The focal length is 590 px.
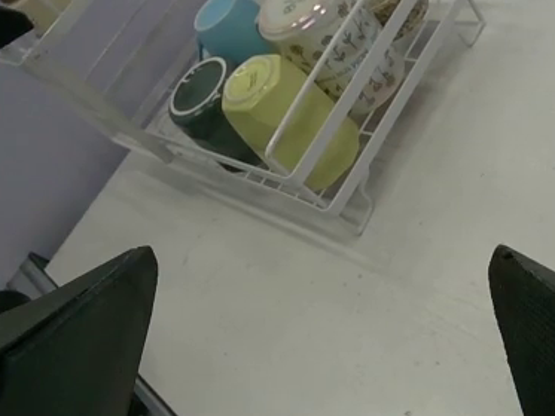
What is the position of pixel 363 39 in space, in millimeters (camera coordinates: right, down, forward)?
(72, -142, 479)

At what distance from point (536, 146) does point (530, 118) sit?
0.099ft

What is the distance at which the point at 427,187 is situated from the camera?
0.505 meters

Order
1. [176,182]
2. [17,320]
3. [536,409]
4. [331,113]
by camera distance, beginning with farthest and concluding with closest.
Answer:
[176,182]
[331,113]
[536,409]
[17,320]

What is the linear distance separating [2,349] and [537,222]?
41.5cm

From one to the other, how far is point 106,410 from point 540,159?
1.365 ft

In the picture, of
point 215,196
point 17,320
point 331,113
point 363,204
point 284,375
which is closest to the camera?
point 17,320

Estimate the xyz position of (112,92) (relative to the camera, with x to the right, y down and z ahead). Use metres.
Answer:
(-0.240, -0.169, 0.865)

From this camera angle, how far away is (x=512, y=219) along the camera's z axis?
43.9cm

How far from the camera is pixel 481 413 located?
38.9 cm

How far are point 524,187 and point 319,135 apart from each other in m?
0.167

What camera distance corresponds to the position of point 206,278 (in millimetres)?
630

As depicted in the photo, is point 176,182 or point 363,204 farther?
point 176,182

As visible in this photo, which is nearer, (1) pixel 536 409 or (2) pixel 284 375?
(1) pixel 536 409

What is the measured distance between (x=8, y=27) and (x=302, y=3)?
0.719ft

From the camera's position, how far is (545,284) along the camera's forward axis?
0.110m

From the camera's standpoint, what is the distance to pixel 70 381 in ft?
0.332

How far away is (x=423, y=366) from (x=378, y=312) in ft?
0.199

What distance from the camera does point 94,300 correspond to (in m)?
0.110

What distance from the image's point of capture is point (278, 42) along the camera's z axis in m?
0.473

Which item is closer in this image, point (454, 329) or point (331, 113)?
point (454, 329)

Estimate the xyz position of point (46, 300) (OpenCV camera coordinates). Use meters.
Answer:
(-0.039, 0.015, 0.104)

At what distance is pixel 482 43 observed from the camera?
545 mm
